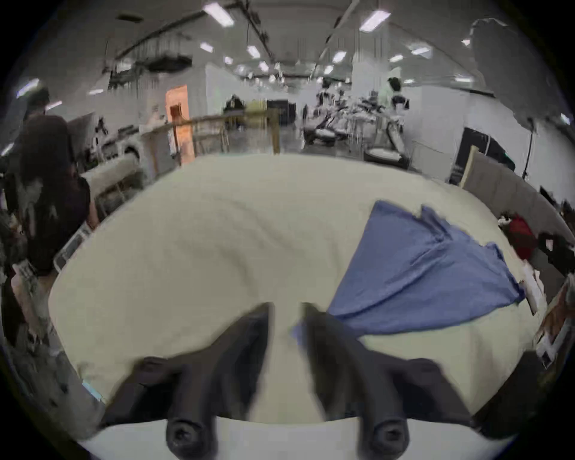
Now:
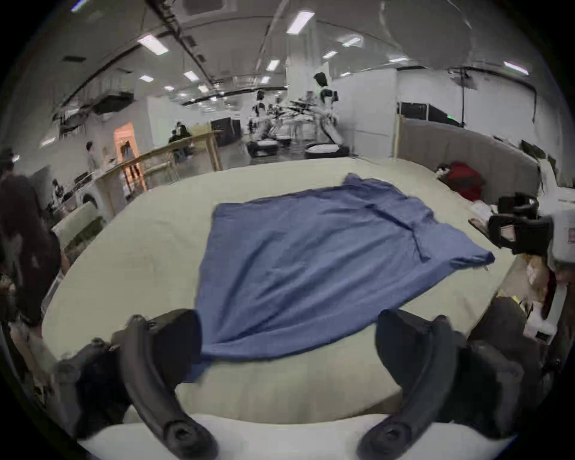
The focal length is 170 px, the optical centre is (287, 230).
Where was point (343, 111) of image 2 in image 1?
[408, 121]
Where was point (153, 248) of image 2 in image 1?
[243, 235]
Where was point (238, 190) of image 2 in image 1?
[338, 183]
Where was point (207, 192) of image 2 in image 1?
[296, 174]
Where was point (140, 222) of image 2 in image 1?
[206, 189]
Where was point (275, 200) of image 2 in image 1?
[394, 211]
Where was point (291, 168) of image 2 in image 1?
[380, 171]
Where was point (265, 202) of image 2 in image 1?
[385, 211]
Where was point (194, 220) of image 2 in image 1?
[298, 209]
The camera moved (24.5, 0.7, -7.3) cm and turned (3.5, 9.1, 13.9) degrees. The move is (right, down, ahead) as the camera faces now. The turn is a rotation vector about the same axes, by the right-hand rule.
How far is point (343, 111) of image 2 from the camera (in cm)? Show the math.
In image 1: (408, 121)
Lens distortion: too large to triangulate
Depth by eye ≈ 291.4 cm
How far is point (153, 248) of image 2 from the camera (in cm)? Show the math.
In image 1: (243, 235)
Lens distortion: too large to triangulate
Depth by eye ≈ 37.7 cm
